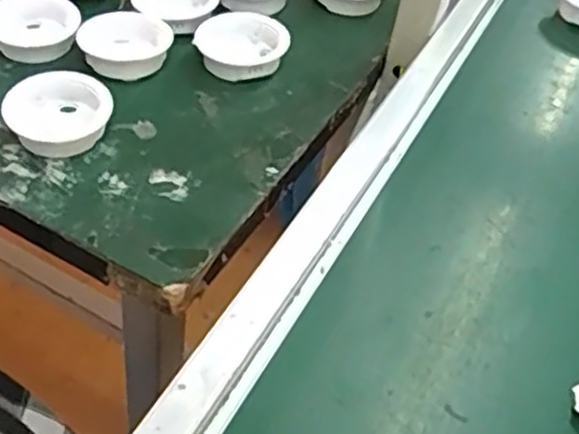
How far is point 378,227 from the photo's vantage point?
662mm

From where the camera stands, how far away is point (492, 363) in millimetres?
387

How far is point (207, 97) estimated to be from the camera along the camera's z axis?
561 millimetres

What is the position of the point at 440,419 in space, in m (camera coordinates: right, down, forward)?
(0.069, 0.096, 0.356)

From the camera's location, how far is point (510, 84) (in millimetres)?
598

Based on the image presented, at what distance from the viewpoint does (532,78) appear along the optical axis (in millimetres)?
598

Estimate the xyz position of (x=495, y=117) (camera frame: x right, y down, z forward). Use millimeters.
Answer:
(155, -76, 575)

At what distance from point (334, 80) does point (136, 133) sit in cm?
17.4

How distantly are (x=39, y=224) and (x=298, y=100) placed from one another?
9.11 inches

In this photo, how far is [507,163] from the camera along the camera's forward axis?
0.569 m

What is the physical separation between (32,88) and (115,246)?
0.517 ft

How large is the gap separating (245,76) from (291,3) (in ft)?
0.440

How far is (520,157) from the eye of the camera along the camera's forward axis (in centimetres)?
55.8

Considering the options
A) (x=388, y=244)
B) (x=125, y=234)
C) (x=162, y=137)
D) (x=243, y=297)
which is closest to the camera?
(x=243, y=297)

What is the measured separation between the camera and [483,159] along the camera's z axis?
0.589 meters

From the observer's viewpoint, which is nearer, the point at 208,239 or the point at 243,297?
the point at 243,297

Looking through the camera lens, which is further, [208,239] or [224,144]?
[224,144]

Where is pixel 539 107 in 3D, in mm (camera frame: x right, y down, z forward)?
(184, -82, 568)

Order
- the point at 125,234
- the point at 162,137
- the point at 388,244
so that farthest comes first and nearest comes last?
the point at 388,244, the point at 162,137, the point at 125,234

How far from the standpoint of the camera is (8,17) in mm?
593

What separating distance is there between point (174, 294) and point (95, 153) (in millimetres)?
132

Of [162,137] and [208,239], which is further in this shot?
[162,137]

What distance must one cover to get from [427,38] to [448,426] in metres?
0.357
